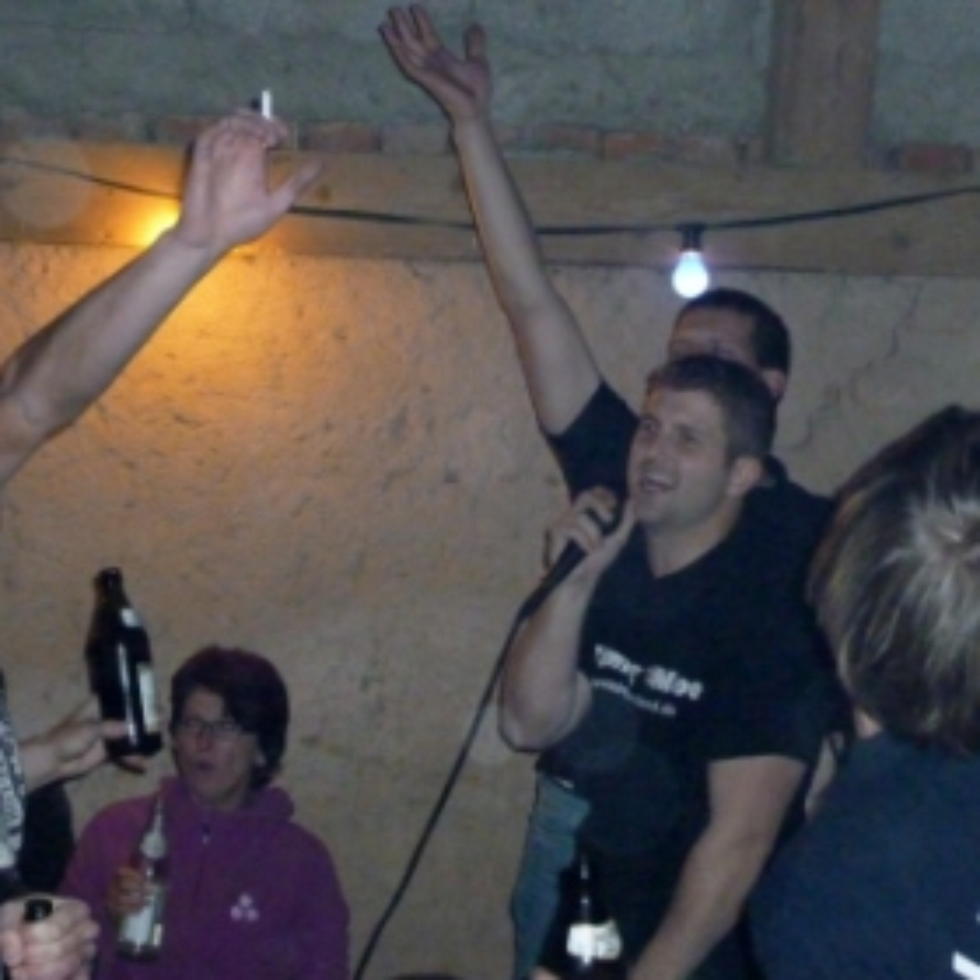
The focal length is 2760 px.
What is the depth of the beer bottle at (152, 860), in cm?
410.0
